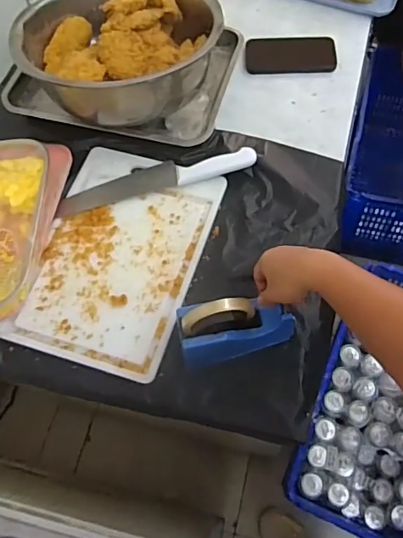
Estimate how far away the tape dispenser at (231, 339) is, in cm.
66.3
